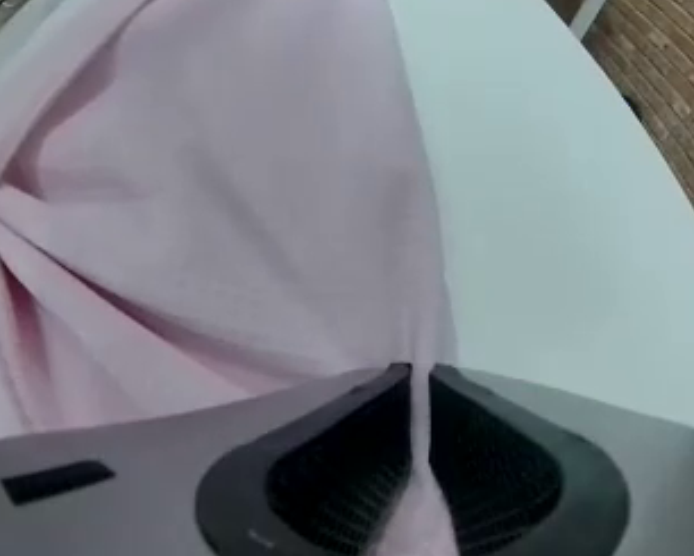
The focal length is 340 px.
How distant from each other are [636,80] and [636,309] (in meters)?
1.376

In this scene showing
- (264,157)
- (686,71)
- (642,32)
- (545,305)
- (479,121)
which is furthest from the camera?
(642,32)

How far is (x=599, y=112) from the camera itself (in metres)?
0.203

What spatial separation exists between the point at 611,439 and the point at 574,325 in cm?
5.1

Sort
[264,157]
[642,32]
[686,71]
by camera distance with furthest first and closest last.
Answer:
[642,32] > [686,71] > [264,157]

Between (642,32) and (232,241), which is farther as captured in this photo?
(642,32)

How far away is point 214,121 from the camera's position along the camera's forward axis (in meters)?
0.158

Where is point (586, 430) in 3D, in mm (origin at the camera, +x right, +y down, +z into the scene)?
(93, 67, 117)

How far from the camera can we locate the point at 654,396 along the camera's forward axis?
0.119 meters

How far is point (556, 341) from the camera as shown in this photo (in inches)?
4.99

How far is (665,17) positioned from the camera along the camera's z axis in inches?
25.01

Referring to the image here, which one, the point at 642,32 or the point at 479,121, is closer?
the point at 479,121

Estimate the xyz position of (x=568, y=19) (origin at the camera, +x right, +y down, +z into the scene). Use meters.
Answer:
(0.993, -1.178, 1.078)

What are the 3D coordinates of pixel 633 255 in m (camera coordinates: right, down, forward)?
(0.153, -0.006, 0.146)

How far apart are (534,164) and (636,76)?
1343mm

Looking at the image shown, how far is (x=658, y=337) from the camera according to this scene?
5.01 inches

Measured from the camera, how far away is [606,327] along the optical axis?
0.423 ft

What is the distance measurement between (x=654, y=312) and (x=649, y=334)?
15mm

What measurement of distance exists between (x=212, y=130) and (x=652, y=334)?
0.238m

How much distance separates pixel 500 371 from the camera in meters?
0.121

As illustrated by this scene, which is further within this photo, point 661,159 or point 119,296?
point 661,159

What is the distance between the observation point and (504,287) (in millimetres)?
134

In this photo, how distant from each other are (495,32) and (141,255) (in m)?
0.311
